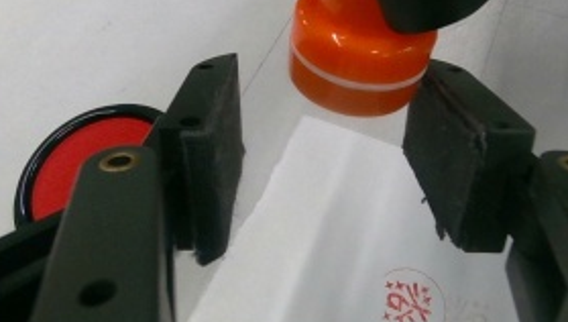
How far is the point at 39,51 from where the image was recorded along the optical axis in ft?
0.720

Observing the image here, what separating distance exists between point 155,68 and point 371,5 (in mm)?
158

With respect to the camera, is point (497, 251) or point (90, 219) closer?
point (90, 219)

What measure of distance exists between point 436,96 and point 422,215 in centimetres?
7.9

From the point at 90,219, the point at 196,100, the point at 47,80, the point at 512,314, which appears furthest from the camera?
the point at 47,80

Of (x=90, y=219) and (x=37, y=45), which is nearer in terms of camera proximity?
(x=90, y=219)

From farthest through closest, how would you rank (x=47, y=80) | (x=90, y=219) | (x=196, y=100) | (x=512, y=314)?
(x=47, y=80) → (x=512, y=314) → (x=196, y=100) → (x=90, y=219)

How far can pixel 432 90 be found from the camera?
0.094 metres

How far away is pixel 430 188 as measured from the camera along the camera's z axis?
0.098 m

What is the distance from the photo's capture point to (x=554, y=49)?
0.618 feet

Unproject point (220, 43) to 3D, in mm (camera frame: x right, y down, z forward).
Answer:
(-30, -56, 209)

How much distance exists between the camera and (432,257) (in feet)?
0.503

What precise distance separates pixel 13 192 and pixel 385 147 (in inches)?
6.01

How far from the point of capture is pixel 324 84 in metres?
0.082

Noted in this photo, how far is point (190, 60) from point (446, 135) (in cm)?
14.7

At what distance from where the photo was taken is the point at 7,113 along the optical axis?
0.669 feet

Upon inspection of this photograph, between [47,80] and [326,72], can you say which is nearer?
[326,72]

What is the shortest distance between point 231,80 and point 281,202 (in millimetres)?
81

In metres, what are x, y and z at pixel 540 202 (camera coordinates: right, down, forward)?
(0.042, 0.007, 0.072)

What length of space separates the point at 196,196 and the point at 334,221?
0.302 feet

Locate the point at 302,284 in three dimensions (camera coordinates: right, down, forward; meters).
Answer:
(0.006, 0.042, 0.154)

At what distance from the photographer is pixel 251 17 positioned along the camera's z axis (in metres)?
0.215

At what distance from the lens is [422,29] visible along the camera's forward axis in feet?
0.221
